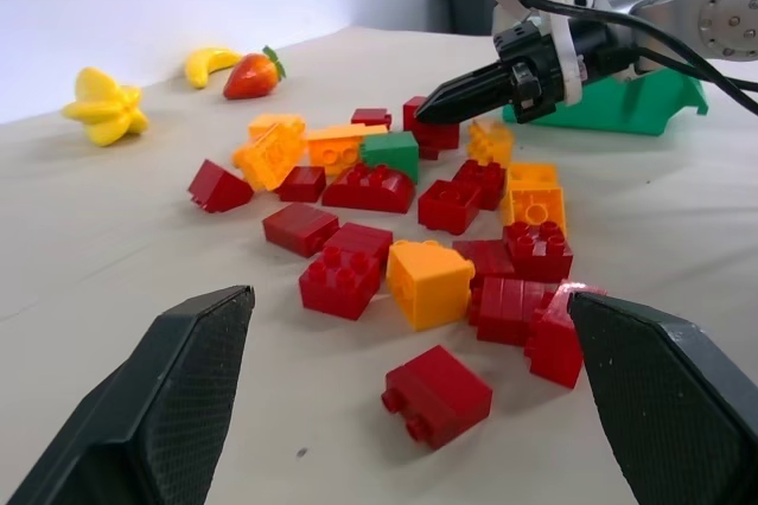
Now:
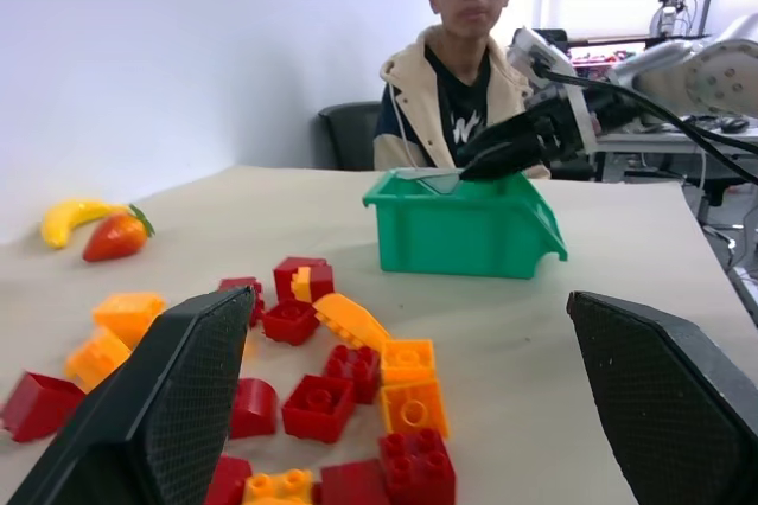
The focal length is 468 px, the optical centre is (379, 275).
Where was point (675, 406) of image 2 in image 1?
on the gripper
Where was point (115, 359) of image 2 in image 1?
[276, 153]
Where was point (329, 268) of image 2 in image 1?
hidden
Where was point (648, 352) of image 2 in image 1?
on the gripper
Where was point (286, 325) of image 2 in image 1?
[415, 148]
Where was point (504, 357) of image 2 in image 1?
[624, 190]
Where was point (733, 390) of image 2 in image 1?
on the gripper
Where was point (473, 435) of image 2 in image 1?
[588, 240]
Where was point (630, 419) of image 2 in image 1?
on the gripper
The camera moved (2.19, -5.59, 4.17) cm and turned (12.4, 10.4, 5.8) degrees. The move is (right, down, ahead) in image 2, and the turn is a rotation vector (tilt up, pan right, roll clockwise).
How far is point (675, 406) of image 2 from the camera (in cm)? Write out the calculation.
In image 1: it moves with the camera, so can't triangulate
Depth ≈ 6.8 cm
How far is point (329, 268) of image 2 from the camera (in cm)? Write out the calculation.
In image 1: hidden, so can't triangulate
Depth ≈ 41.1 cm
